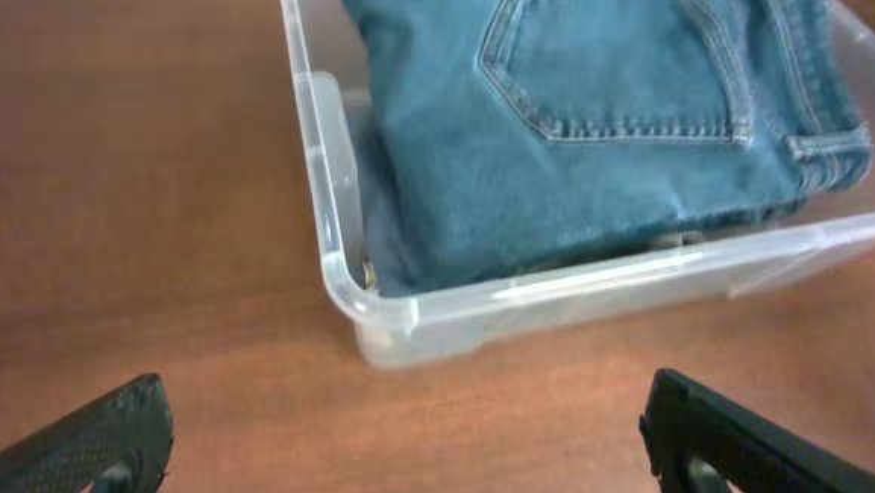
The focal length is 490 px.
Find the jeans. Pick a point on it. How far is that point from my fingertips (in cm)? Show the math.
Where the fingertips would meet: at (407, 399), depth ≈ 9.5 cm
Jeans: at (614, 108), depth ≈ 29.0 cm
Ahead = object depth − fingertip depth = 29.0 − 9.5 = 19.5 cm
Right of the fingertips ≈ 12.1 cm
Down from the fingertips ≈ -10.3 cm
Total distance = √(ahead² + right² + down²) = √(19.5² + 12.1² + (-10.3)²) = 25.2 cm
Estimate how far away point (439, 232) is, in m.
0.265
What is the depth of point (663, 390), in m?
0.090
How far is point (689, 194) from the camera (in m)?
0.271
